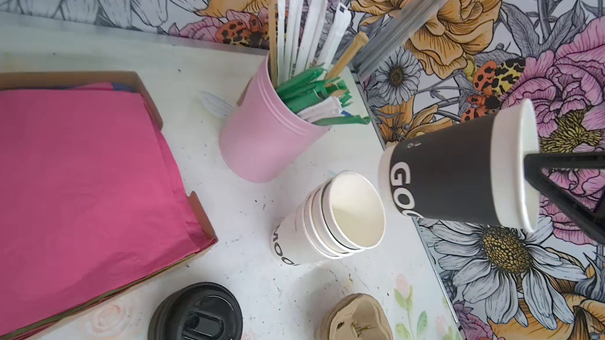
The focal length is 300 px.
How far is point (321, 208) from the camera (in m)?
0.33
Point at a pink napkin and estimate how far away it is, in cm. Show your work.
Position in the image: (56, 212)
Edges: (59, 90), (66, 309)
Size in pixels = sqrt((66 - 59)**2 + (309 - 90)**2) = 219 px
Actual size ~ 20.1 cm
Distance = focal length * actual size / size in pixels = 300 * 20.1 / 219 = 27.5 cm
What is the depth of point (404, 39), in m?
0.69
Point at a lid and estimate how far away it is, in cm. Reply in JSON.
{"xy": [196, 321], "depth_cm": 30.4}
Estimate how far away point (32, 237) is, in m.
0.25
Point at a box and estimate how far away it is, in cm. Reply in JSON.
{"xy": [65, 80], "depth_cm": 29.9}
